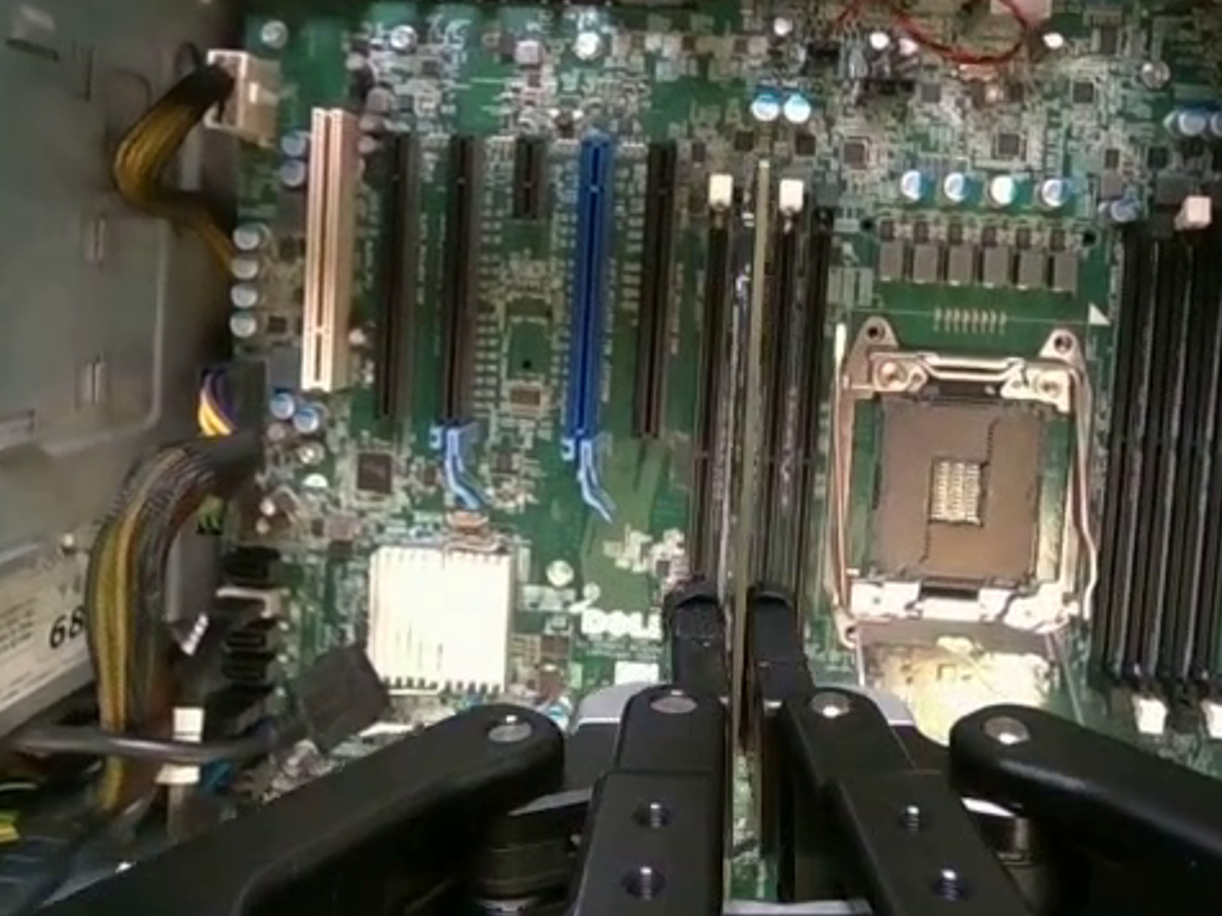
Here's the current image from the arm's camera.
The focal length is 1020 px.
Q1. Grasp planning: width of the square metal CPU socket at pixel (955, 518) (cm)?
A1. 4.7 centimetres

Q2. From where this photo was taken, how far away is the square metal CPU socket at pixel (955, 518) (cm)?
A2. 31.0 centimetres

